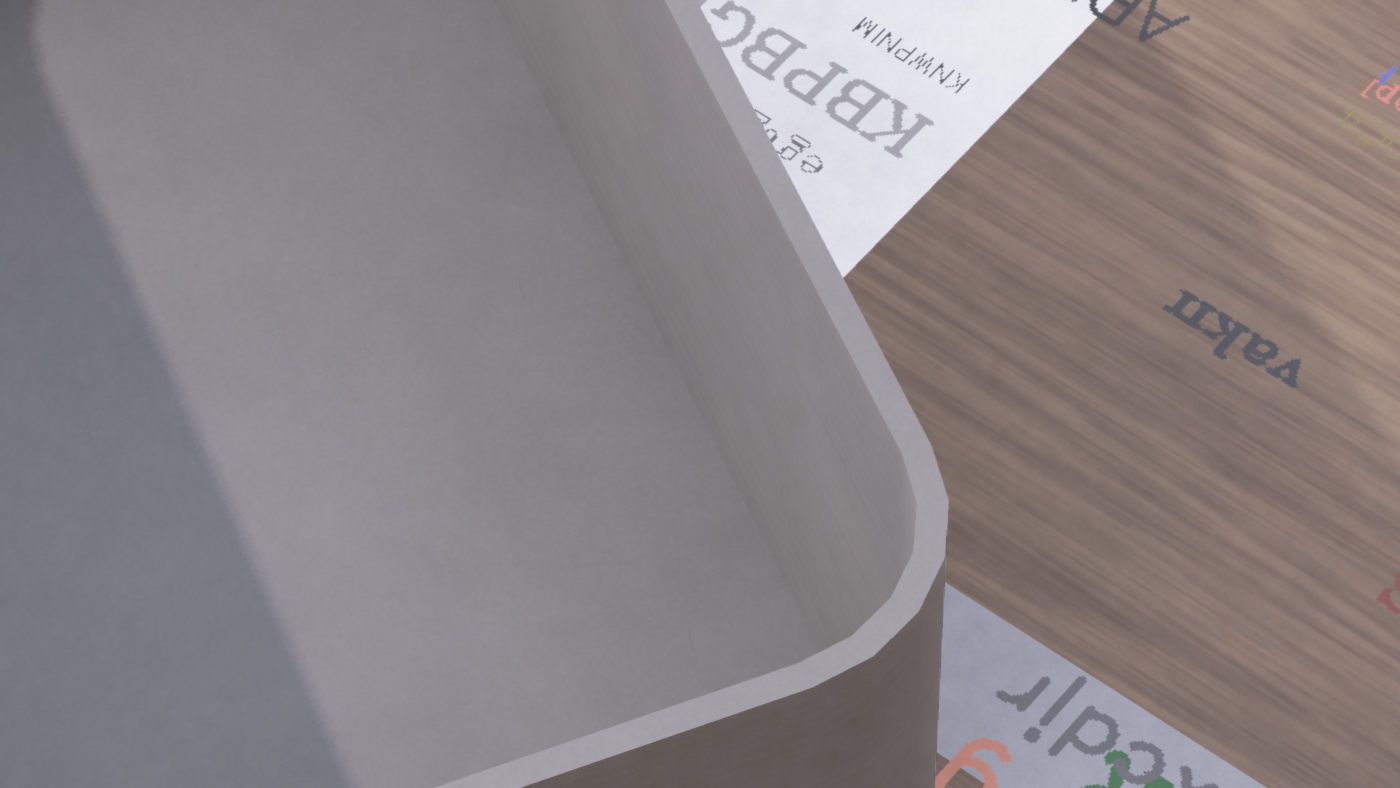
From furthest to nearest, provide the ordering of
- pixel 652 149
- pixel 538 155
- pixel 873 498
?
pixel 538 155, pixel 652 149, pixel 873 498

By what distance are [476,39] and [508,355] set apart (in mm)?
65

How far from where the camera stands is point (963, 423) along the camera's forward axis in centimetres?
89.9

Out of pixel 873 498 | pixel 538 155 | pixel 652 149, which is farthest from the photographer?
pixel 538 155

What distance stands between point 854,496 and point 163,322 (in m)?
0.14

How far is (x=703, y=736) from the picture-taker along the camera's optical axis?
0.76 metres

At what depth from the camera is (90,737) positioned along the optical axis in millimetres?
862

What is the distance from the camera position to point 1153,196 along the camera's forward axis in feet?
3.04

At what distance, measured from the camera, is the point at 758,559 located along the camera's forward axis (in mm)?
880

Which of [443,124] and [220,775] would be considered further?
[443,124]

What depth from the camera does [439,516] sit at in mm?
885

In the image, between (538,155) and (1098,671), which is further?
(538,155)

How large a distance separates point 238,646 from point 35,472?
0.05 m

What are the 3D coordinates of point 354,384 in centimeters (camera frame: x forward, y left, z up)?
(90.0, 5.4, 0.1)

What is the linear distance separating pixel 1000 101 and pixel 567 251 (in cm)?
7.8

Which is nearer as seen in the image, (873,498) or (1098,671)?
(873,498)

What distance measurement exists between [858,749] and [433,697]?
10.4 centimetres

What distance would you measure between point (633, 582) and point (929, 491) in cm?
10.6

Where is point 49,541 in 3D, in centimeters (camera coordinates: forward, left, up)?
(88.3, 10.0, -2.3)

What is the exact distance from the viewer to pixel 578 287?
35.88 inches

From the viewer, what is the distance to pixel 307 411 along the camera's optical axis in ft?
2.94

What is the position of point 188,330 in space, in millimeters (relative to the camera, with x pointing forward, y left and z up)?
(907, 81, 10)

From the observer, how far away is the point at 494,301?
91.0cm
